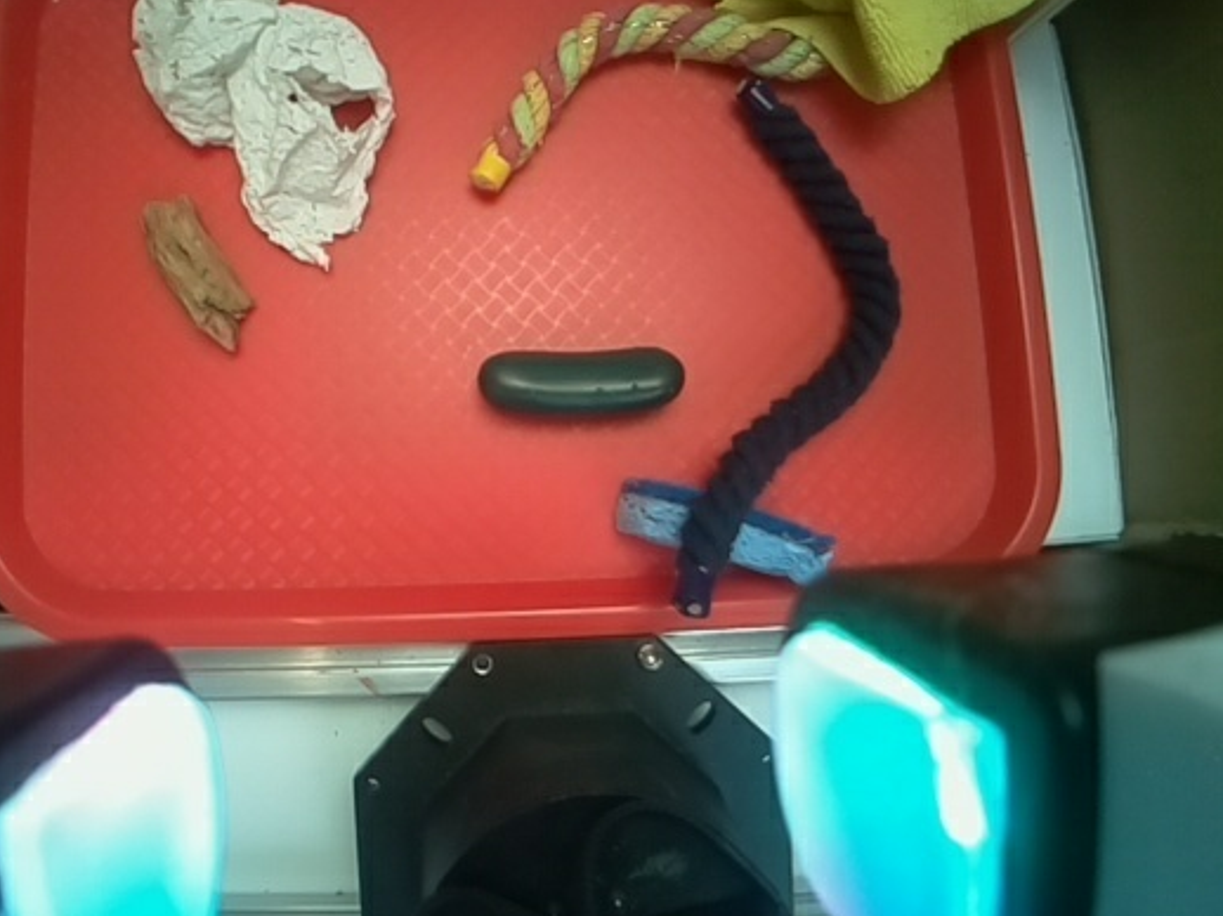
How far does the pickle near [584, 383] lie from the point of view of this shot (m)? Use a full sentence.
The pickle near [584, 383] lies at roughly 0.282 m from the camera.
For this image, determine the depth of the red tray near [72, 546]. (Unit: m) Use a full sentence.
The red tray near [72, 546] appears at a camera distance of 0.290 m.
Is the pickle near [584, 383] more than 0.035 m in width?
nope
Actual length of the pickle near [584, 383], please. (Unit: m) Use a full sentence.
A ruler laid along the pickle near [584, 383] would read about 0.074 m.
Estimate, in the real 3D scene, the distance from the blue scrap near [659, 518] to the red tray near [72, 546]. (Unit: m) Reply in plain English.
Straight-line distance, the blue scrap near [659, 518] to the red tray near [72, 546]: 0.220 m.
